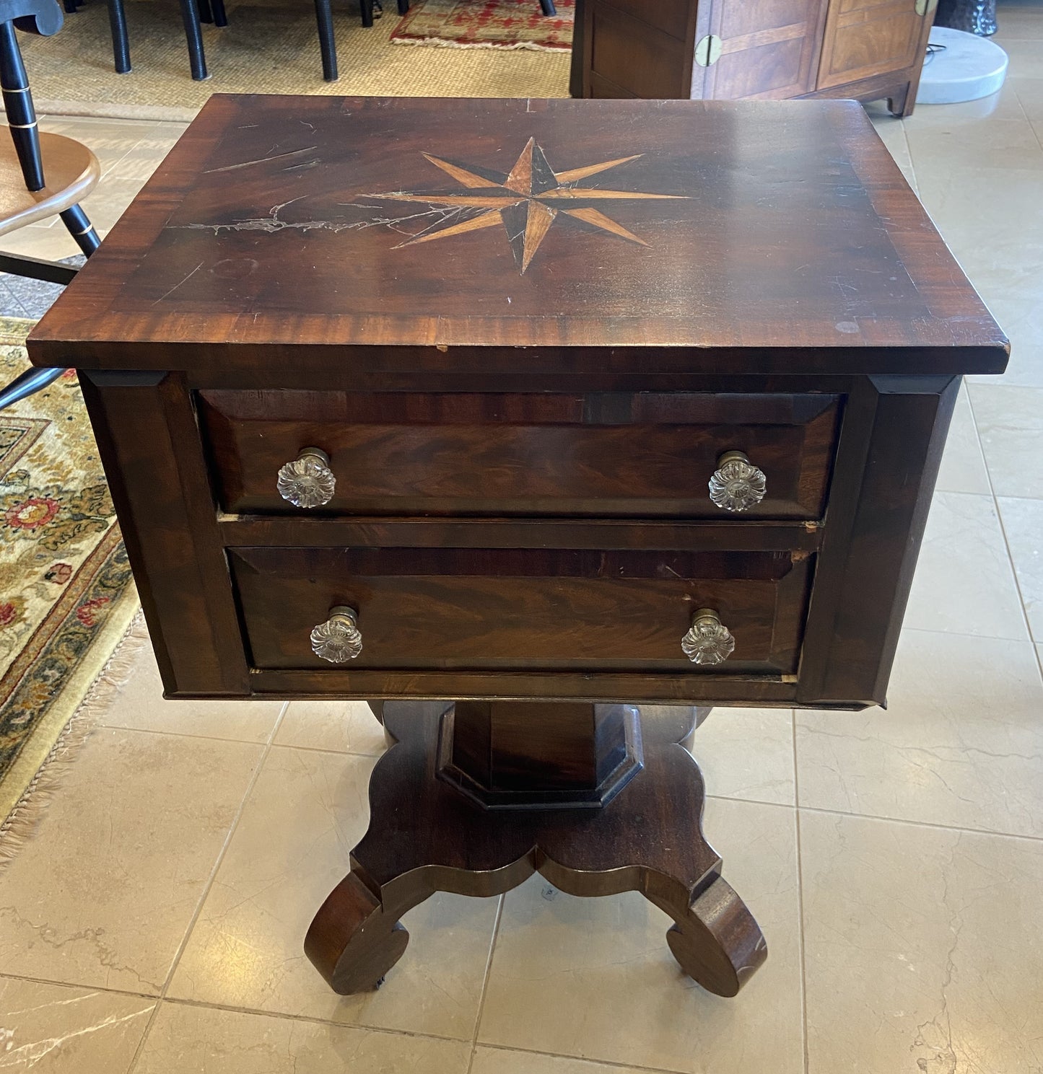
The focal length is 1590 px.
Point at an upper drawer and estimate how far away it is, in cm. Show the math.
Location: (522, 450)
Edge pixels: (212, 450), (831, 454)
Size in pixels = √((831 - 212)² + (454 - 450)²) = 619 px
Physical size ≈ 39.3 cm
Distance = focal length × physical size / size in pixels = 1590 × 39.3 / 619 = 100.9 cm
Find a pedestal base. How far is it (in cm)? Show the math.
Location: (530, 843)
Edge pixels: (353, 853), (717, 856)
Size in pixels = √((717 - 353)² + (856 - 853)²) = 364 px
Physical size ≈ 29.5 cm
Distance = focal length × physical size / size in pixels = 1590 × 29.5 / 364 = 128.9 cm
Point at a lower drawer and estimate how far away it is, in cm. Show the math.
Location: (520, 608)
Edge pixels: (241, 604), (805, 612)
Size in pixels = √((805 - 241)² + (612 - 604)²) = 564 px
Physical size ≈ 38.6 cm
Distance = focal length × physical size / size in pixels = 1590 × 38.6 / 564 = 108.8 cm
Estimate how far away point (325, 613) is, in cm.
109.6
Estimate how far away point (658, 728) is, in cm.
140.4
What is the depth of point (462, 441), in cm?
100.6
